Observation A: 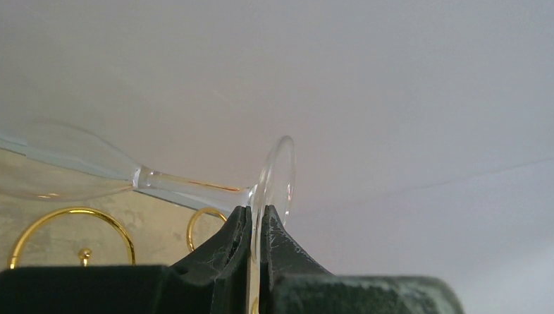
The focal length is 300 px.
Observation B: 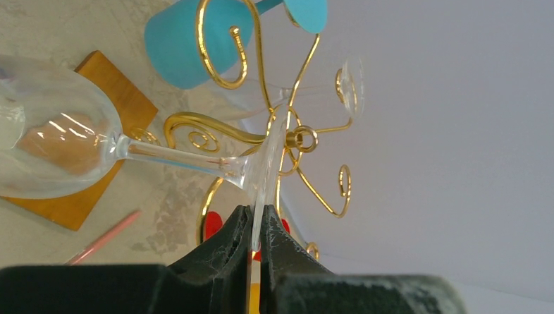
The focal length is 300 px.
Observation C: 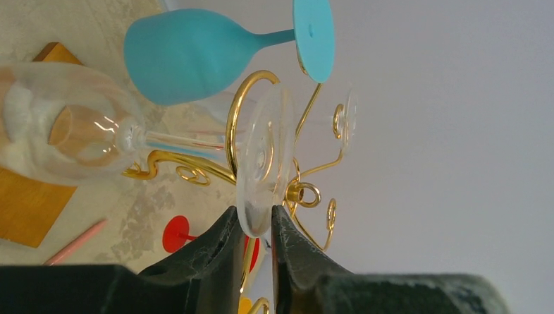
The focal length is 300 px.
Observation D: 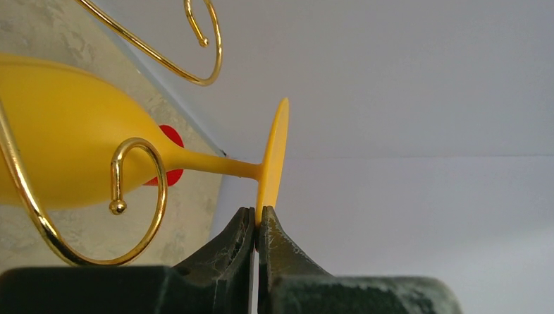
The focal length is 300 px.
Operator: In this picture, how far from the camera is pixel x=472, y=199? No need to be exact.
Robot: 75 cm
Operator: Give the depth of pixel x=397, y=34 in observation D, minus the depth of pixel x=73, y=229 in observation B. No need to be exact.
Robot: 9 cm
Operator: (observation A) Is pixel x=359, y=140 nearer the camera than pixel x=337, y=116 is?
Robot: No
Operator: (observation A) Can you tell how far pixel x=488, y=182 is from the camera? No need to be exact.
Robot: 82 cm
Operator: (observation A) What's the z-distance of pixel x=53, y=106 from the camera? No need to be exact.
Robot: 38 cm
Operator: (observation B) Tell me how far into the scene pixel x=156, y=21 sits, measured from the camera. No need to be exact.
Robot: 32 cm
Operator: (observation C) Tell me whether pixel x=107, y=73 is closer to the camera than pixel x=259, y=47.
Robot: No
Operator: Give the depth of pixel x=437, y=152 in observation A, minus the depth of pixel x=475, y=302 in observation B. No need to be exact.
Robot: -16 cm
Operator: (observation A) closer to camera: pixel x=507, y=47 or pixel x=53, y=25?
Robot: Pixel x=53, y=25
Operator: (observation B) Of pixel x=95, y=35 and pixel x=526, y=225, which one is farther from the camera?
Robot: Pixel x=526, y=225
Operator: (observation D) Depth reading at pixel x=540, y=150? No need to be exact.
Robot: 74 cm
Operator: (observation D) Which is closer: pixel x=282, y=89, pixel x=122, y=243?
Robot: Pixel x=122, y=243
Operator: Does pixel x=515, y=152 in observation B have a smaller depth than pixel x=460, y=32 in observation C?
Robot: No
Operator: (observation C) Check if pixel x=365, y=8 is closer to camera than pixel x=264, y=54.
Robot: Yes
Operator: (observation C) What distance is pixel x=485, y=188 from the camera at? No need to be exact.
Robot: 56 cm
